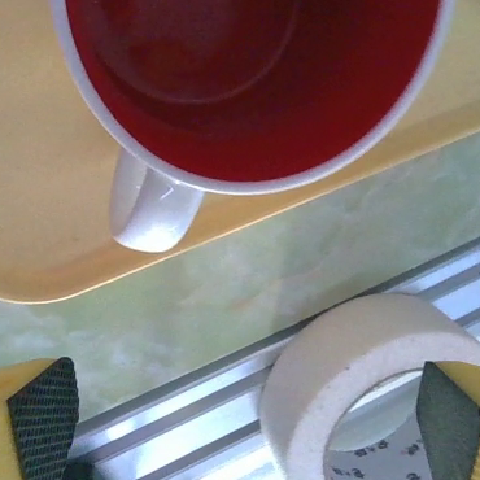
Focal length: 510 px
Question: gripper needs to close in on the tape roll located at (x=344, y=383) — up or down in the frame?
Answer: down

Question: Which way across the photo must the red-lined cup located at (x=253, y=13) be dragged so that it reaches the tape roll located at (x=344, y=383)? Answer right or left.
Answer: right

Question: Picture-wise, does getting the tape roll located at (x=344, y=383) to the red-lined cup located at (x=253, y=13) require moving it down or up?
Answer: up

Question: Would the fingertips move past the red-lined cup located at (x=253, y=13) with the gripper advancing 200mm?
Answer: Yes

